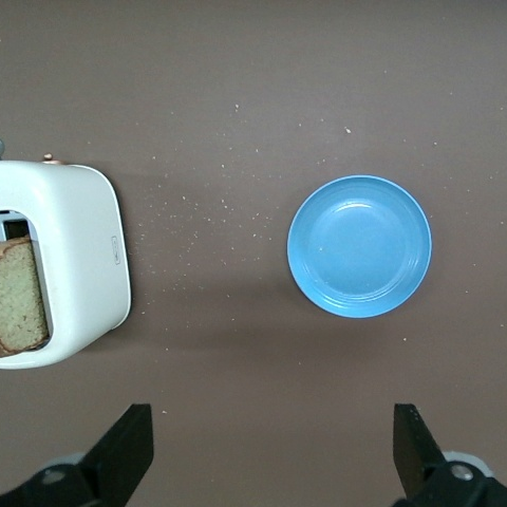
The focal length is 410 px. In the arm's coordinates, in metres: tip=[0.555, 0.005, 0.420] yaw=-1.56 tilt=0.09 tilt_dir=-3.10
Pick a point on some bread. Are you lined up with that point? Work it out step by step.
Bread: at (2, 301)
Spot straight below the gripper: (292, 251)
Gap right in the picture ≈ -0.268 m
Gap up in the picture ≈ -0.012 m
Picture right, in the arm's axes = (cos(yaw), sin(yaw)) = (cos(-1.56), sin(-1.56)) = (0.011, -1.000)
Picture up, in the arm's axes = (-sin(yaw), cos(yaw)) = (1.000, 0.011)
Move = gap right × picture right + gap up × picture up = -0.268 × (0.011, -1.000) + (-0.012) × (1.000, 0.011) = (-0.015, 0.268) m
Target = tip + move = (0.555, 0.005) + (-0.015, 0.268) = (0.540, 0.273) m
Length of the move = √((-0.015)² + 0.268²) = 0.268 m
Lined up (within 0.02 m)? 0.268 ≥ 0.02, so no
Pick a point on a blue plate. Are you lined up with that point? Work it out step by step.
Blue plate: at (358, 238)
Spot straight below the gripper: (292, 251)
Gap right in the picture ≈ 0.092 m
Gap up in the picture ≈ 0.015 m
Picture right, in the arm's axes = (cos(yaw), sin(yaw)) = (cos(-1.56), sin(-1.56)) = (0.011, -1.000)
Picture up, in the arm's axes = (-sin(yaw), cos(yaw)) = (1.000, 0.011)
Move = gap right × picture right + gap up × picture up = 0.092 × (0.011, -1.000) + 0.015 × (1.000, 0.011) = (0.016, -0.092) m
Target = tip + move = (0.555, 0.005) + (0.016, -0.092) = (0.571, -0.087) m
Length of the move = √(0.016² + (-0.092)²) = 0.093 m
Lined up (within 0.02 m)? 0.093 ≥ 0.02, so no
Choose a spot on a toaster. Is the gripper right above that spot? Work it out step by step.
Toaster: at (62, 205)
Spot straight below the gripper: (292, 251)
Gap right in the picture ≈ -0.240 m
Gap up in the picture ≈ 0.073 m
Picture right, in the arm's axes = (cos(yaw), sin(yaw)) = (cos(-1.56), sin(-1.56)) = (0.011, -1.000)
Picture up, in the arm's axes = (-sin(yaw), cos(yaw)) = (1.000, 0.011)
Move = gap right × picture right + gap up × picture up = -0.240 × (0.011, -1.000) + 0.073 × (1.000, 0.011) = (0.070, 0.241) m
Target = tip + move = (0.555, 0.005) + (0.070, 0.241) = (0.625, 0.246) m
Length of the move = √(0.070² + 0.241²) = 0.251 m
Lined up (within 0.02 m)? 0.251 ≥ 0.02, so no
